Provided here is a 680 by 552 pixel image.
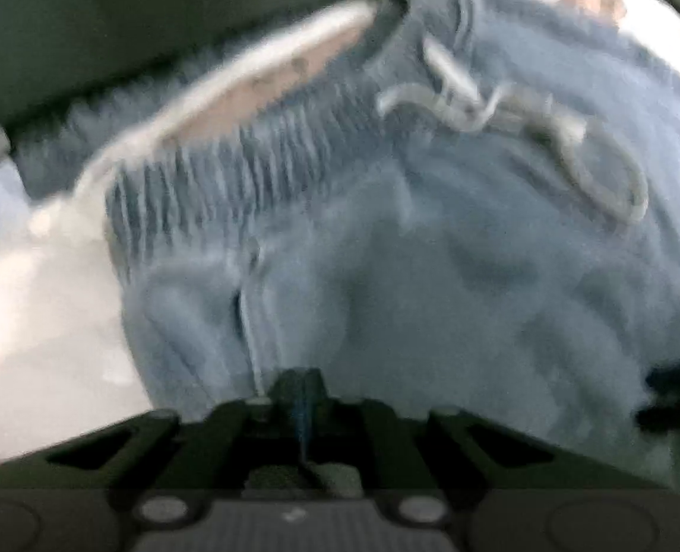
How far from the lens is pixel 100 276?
16.4cm

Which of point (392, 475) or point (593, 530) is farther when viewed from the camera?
point (392, 475)

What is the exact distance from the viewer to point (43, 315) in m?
0.145

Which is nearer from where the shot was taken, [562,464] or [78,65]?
[562,464]

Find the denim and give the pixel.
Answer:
(416, 243)

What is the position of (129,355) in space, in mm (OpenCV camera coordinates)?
(-79, 30, 152)

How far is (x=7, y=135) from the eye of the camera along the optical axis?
195mm

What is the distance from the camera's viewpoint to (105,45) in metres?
0.206

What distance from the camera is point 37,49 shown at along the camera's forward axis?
17.6 centimetres

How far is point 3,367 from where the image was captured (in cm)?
12.7

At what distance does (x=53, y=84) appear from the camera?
20.0cm

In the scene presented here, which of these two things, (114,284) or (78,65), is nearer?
(114,284)

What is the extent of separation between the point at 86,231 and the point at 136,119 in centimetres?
9.2

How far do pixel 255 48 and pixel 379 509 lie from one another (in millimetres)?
288

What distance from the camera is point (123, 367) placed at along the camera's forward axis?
0.149m

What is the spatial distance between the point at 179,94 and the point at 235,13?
2.67 inches

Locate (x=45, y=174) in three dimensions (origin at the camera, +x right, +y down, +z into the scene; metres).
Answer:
(-0.159, -0.057, 0.196)

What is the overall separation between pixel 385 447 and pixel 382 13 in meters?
0.302
